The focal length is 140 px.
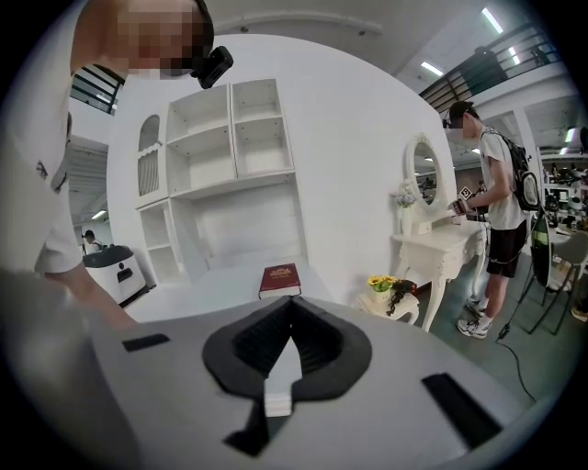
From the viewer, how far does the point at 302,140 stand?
84.1cm

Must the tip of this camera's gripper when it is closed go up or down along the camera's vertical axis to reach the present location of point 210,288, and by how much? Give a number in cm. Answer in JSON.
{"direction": "down", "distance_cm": 24.3}

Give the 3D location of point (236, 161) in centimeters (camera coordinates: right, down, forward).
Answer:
(-28.4, -34.8, 62.0)

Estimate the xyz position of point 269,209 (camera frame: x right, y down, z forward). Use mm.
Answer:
(-163, -143, 925)

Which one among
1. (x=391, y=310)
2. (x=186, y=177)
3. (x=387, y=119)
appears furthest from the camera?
(x=387, y=119)

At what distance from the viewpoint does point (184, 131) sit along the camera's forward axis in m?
0.69

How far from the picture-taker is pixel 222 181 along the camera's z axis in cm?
62.5

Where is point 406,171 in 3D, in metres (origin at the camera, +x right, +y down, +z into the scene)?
(0.935, -0.495, 0.907)

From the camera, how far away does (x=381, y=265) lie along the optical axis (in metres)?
1.05

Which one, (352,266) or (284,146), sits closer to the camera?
(284,146)

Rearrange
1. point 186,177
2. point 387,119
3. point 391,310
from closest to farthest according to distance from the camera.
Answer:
1. point 391,310
2. point 186,177
3. point 387,119

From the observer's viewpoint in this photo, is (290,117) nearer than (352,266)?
Yes

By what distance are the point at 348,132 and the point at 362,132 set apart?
0.403ft

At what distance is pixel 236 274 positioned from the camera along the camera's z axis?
75.9cm

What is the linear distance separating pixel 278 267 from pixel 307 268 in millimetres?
156

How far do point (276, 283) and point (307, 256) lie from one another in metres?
0.27

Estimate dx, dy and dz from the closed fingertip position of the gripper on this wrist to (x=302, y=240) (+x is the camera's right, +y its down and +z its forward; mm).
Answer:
(61, 8, 717)

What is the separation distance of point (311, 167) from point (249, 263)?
30.82 inches

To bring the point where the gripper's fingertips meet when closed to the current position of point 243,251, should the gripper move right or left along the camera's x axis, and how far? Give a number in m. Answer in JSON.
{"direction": "left", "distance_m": 0.347}

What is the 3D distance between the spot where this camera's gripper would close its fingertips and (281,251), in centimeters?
85.5

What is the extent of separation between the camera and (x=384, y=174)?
93.0 centimetres

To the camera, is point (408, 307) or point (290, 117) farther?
point (290, 117)

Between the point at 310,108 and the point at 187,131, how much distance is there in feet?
2.98

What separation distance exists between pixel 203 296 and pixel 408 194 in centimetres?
140.1

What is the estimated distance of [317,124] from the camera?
2.719 ft

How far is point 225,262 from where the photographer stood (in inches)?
36.12

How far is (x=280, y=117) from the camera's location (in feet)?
2.00
